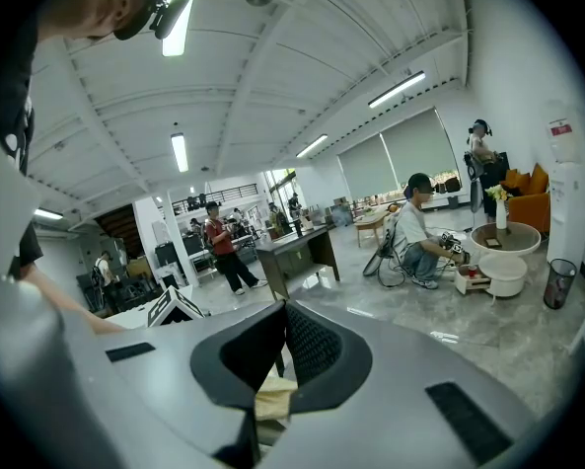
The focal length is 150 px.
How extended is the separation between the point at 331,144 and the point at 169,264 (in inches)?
235.41

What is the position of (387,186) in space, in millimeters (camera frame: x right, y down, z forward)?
(2794, -1405, 3854)

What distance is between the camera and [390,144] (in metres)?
3.313

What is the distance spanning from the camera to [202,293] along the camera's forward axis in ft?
8.774

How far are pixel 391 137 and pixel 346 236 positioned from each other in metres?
3.019

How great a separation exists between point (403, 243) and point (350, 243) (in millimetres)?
1861

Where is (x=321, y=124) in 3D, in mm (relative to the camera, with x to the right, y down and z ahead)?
(629, -2349, 2733)

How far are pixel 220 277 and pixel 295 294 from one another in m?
2.417

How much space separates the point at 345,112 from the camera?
2.656 metres

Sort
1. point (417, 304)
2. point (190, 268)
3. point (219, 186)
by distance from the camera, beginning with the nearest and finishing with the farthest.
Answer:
point (417, 304), point (190, 268), point (219, 186)

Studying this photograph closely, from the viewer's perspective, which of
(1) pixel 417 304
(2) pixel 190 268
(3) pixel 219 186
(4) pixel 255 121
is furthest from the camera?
(3) pixel 219 186

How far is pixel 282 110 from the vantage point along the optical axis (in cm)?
218.1

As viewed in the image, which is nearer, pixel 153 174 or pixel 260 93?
pixel 260 93

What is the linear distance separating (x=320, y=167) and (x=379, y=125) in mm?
2236

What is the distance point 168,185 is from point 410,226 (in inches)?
181.73

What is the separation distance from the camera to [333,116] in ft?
8.137

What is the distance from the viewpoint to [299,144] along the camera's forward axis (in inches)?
137.07

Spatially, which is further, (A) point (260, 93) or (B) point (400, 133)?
(B) point (400, 133)

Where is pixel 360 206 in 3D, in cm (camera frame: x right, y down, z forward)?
(228.2, -91.5, 470.2)

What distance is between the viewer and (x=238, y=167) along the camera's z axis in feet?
12.525

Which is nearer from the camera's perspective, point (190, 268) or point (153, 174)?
point (153, 174)

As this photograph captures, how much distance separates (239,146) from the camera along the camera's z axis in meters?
2.945

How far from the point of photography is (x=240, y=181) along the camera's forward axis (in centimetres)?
443.6
